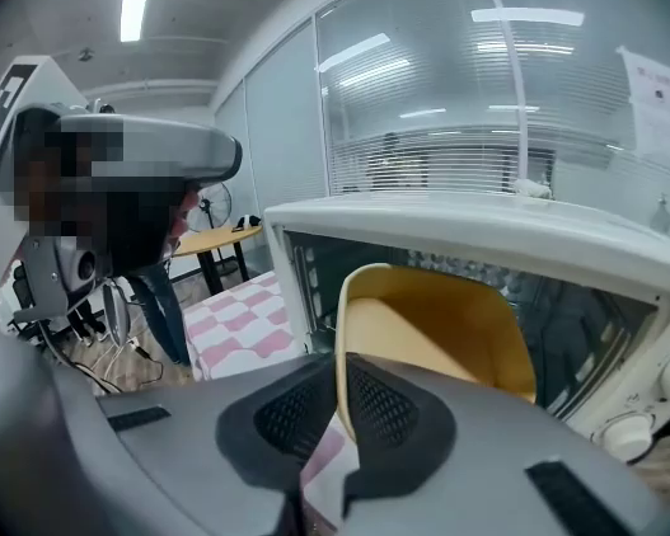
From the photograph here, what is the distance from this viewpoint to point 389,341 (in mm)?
141

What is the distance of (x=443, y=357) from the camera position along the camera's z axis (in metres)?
0.141

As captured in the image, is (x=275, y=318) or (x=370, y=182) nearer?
(x=275, y=318)

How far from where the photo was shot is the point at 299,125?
1178 mm

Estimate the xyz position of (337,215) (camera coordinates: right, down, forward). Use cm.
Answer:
(0.2, -4.2, 14.8)

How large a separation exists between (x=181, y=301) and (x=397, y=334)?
2550mm

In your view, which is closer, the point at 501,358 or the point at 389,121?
the point at 501,358

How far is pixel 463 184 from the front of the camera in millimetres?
702

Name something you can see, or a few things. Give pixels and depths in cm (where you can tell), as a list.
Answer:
- container (440, 335): 14.9 cm
- person (130, 259)

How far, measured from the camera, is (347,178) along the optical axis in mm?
1105

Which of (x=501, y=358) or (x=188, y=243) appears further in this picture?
(x=188, y=243)

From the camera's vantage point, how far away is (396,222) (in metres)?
0.116

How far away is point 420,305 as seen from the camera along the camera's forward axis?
0.156m

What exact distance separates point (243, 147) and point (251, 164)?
0.257 m

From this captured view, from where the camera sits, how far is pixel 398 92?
70.0cm

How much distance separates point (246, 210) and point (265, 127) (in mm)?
1036

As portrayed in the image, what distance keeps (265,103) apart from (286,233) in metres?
1.877

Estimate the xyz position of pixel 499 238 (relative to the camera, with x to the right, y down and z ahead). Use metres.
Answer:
(0.081, -0.014, 0.076)
